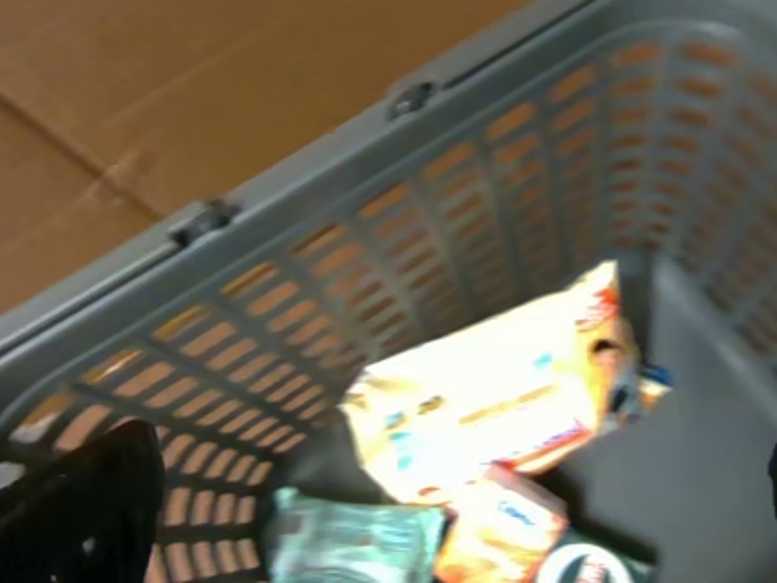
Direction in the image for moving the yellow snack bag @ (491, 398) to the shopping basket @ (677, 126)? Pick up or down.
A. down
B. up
B
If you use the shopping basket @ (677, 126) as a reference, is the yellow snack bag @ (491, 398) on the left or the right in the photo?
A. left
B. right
A
